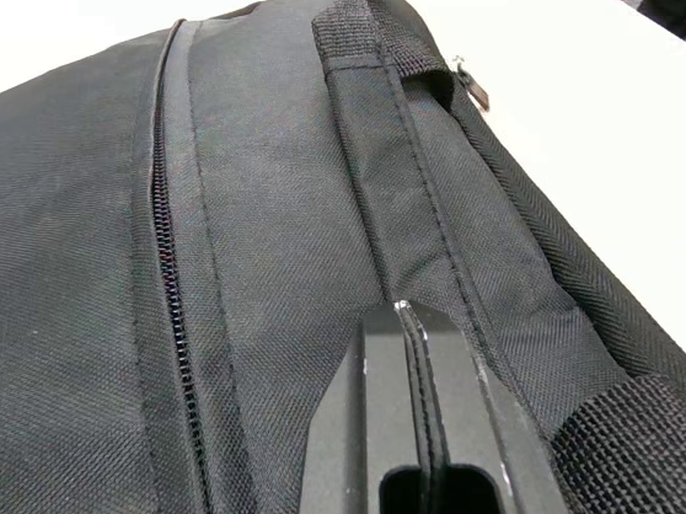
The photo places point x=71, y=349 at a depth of 108 millimeters.
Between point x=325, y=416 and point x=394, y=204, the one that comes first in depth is point x=325, y=416.
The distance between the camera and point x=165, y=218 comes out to 120 millimeters.
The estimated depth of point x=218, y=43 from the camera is 187 millimeters.
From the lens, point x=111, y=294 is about 115 millimeters away.
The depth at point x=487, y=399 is 66 millimeters.
